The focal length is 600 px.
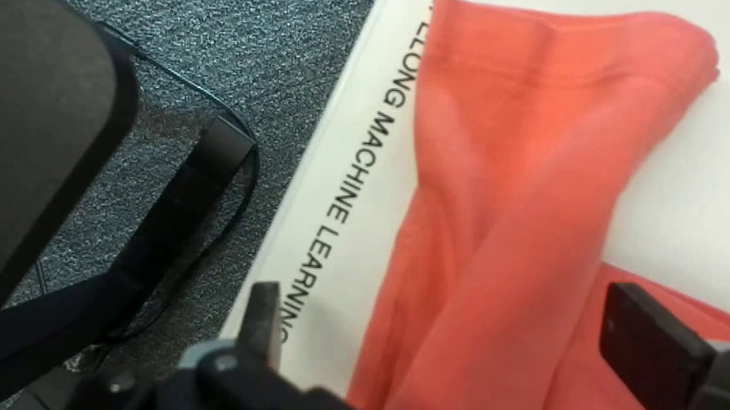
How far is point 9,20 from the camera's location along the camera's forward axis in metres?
0.13

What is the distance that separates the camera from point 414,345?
0.19 metres

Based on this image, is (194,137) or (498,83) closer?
(498,83)

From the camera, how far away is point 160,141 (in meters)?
1.03

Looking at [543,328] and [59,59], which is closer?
[59,59]

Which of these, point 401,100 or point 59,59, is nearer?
point 59,59

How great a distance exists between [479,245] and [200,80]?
0.95 metres

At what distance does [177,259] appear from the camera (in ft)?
3.30

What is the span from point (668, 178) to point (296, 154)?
0.88 metres

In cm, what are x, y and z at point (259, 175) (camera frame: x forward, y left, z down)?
(104.3, 18.7, -5.2)

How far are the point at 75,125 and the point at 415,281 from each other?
10.8 cm

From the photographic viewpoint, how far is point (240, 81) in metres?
1.05

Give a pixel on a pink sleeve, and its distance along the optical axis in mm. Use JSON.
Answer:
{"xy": [515, 256], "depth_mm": 175}

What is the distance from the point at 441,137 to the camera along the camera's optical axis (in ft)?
0.62

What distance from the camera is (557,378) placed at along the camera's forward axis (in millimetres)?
194

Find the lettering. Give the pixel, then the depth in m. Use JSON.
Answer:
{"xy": [360, 163], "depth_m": 0.197}

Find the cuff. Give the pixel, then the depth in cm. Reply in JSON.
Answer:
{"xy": [566, 45], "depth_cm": 19.1}

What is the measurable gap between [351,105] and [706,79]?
10.5 centimetres

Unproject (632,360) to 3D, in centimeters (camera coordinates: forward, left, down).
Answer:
(14.7, -6.4, 3.7)

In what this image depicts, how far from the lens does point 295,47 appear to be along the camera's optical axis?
106.0 centimetres
